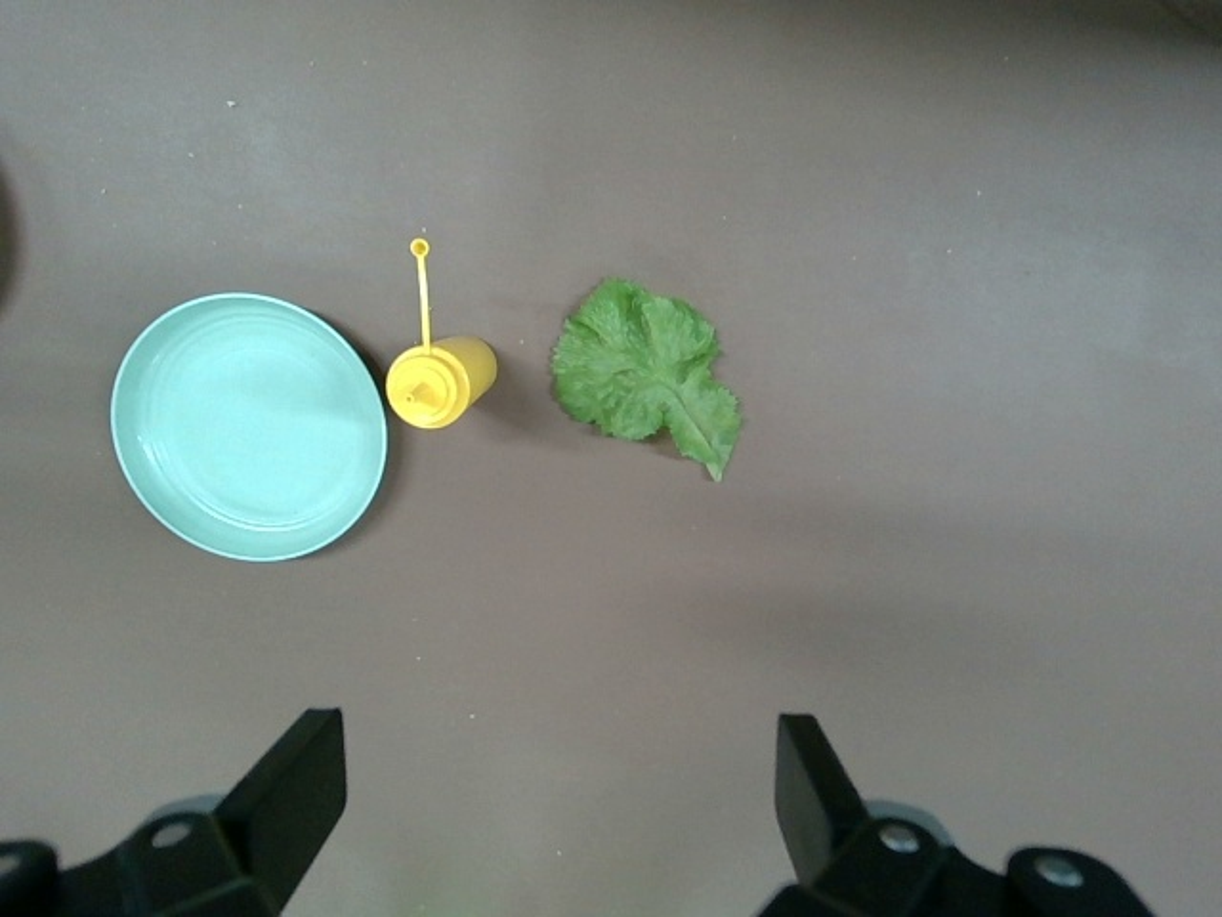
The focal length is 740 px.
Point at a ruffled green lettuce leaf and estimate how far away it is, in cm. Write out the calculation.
Location: (648, 373)
Edges: (561, 334), (740, 408)
Size in pixels = sqrt((740 - 561)**2 + (408 - 334)**2) = 194 px
Actual size ~ 14.3 cm
Depth = focal length * actual size / size in pixels = 740 * 14.3 / 194 = 54.5 cm
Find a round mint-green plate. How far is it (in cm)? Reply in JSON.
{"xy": [251, 426], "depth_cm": 55.4}
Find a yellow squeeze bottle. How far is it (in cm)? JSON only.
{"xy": [442, 379], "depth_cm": 40.1}
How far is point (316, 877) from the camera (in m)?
0.642
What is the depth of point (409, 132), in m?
0.522
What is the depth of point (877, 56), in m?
0.515
